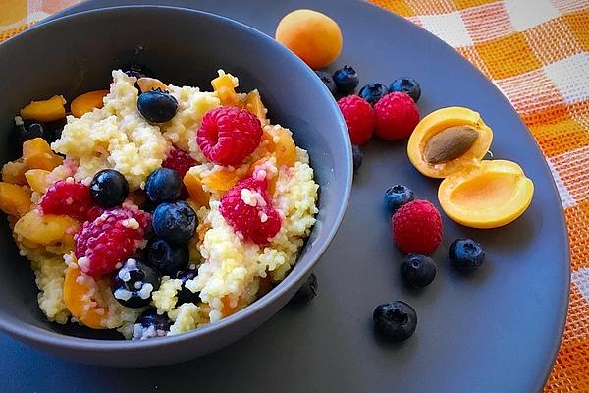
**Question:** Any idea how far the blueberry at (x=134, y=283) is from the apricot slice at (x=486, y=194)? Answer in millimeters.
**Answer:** Roughly 163 millimeters

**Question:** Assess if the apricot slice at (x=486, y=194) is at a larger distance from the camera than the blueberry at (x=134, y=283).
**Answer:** Yes

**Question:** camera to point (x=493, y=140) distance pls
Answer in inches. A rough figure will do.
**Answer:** Roughly 18 inches

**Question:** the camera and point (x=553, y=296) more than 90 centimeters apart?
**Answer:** No

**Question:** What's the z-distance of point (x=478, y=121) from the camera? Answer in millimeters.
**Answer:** Roughly 447 millimeters

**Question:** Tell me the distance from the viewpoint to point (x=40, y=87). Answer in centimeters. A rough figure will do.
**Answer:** Roughly 41 centimeters

